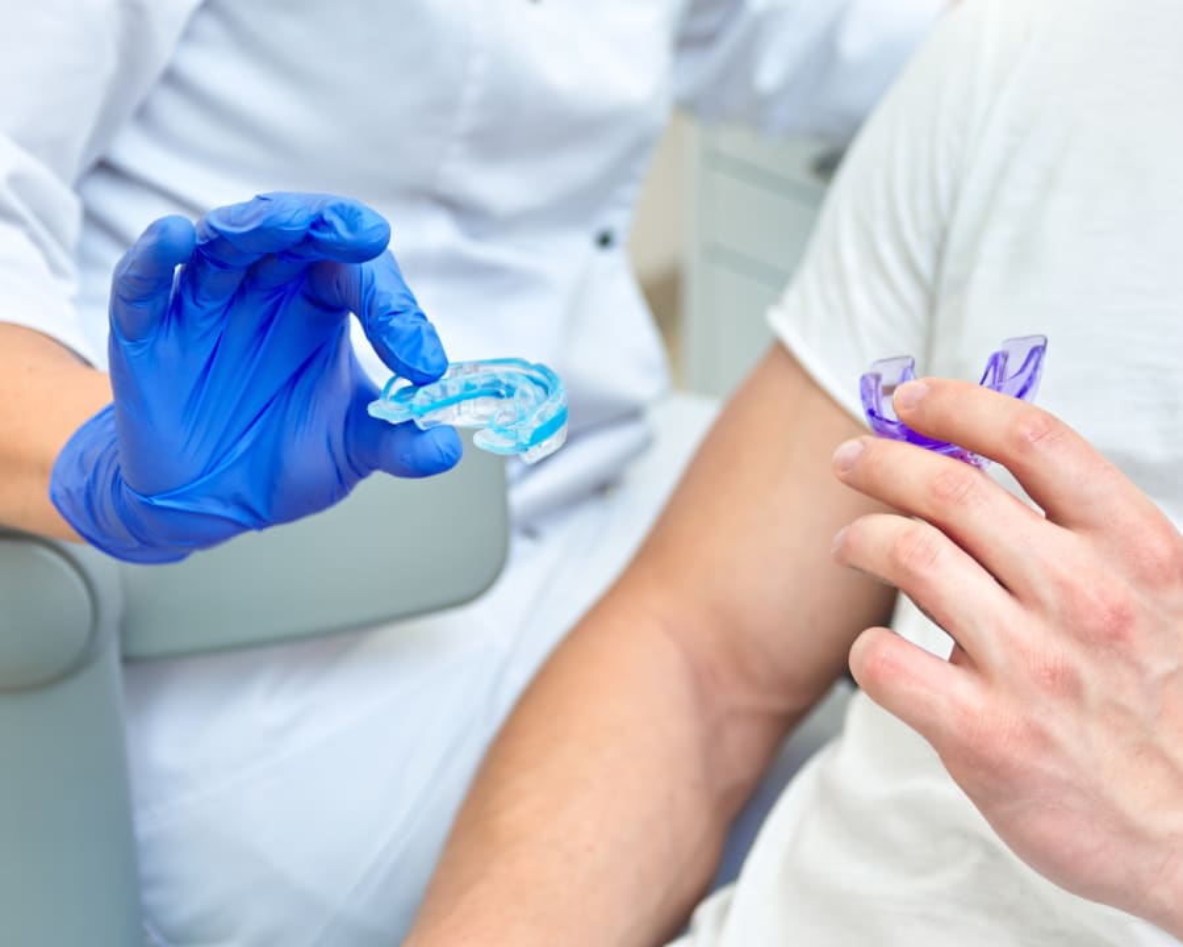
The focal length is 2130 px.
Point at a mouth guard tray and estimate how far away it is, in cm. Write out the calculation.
Location: (487, 405)
Edge pixels: (371, 403), (565, 413)
Size in pixels = √((565 - 371)² + (413 - 403)²) = 194 px
Real size ≈ 6.2 cm
Distance from the camera = focal length · real size / size in pixels = 2130 · 6.2 / 194 = 68.1 cm
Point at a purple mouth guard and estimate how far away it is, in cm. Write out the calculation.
Location: (997, 376)
Edge pixels: (866, 414), (1043, 366)
Size in pixels = √((1043 - 866)² + (414 - 366)²) = 183 px
Real size ≈ 5.9 cm
Distance from the camera = focal length · real size / size in pixels = 2130 · 5.9 / 183 = 68.7 cm
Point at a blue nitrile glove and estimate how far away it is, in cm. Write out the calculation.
Location: (247, 379)
Edge pixels: (90, 541), (389, 233)
Size in pixels = √((389 - 90)² + (541 - 233)²) = 429 px
Real size ≈ 14.1 cm
Distance from the camera = focal length · real size / size in pixels = 2130 · 14.1 / 429 = 70.0 cm
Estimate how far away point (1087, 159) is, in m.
0.79
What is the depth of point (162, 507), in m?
0.70
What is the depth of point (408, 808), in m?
0.90
